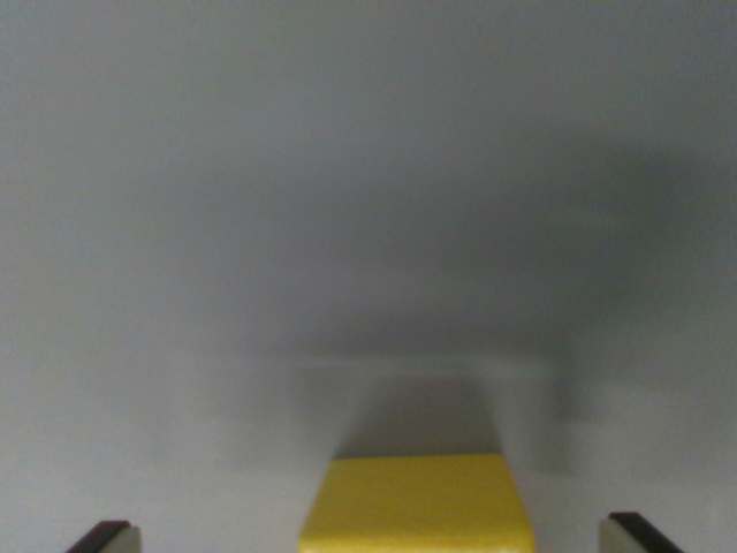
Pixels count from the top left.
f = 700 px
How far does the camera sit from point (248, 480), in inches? The camera is 6.9in from point (248, 480).
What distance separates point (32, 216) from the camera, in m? Approximately 0.171m.
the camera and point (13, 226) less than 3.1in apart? nope
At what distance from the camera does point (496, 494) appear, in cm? It's roughly 14.6cm from the lens.
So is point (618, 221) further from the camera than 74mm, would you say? yep
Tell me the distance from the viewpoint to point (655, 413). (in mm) I'd say 169mm.
